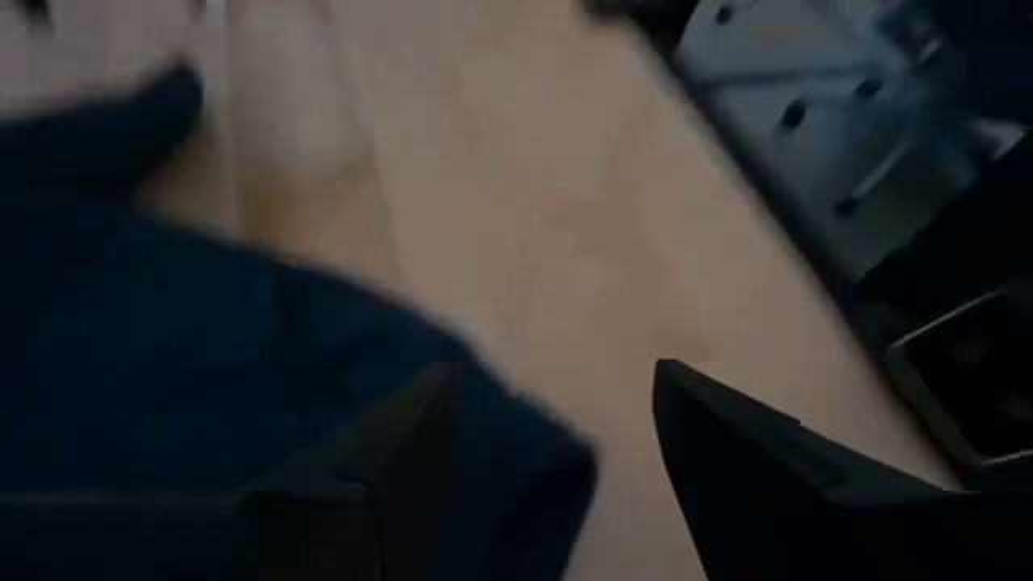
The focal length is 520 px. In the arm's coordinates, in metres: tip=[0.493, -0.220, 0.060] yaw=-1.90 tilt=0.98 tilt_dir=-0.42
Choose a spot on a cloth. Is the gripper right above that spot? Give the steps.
Cloth: at (533, 486)
Going straight down, the gripper lands at: (536, 456)
Error right in the image ≈ -0.001 m
Error up in the image ≈ -0.007 m
Image right, in the arm's axes = (cos(yaw), sin(yaw)) = (cos(-1.90), sin(-1.90)) = (-0.323, -0.946)
Image up, in the arm's axes = (-sin(yaw), cos(yaw)) = (0.946, -0.323)
Move = error right × image right + error up × image up = -0.001 × (-0.323, -0.946) + (-0.007) × (0.946, -0.323) = (-0.006, 0.003) m
New position = tip + move = (0.493, -0.220) + (-0.006, 0.003) = (0.487, -0.217) m
Length of the move = √((-0.006)² + 0.003²) = 0.007 m
Lined up (within 0.02 m)? 0.007 < 0.02, so yes
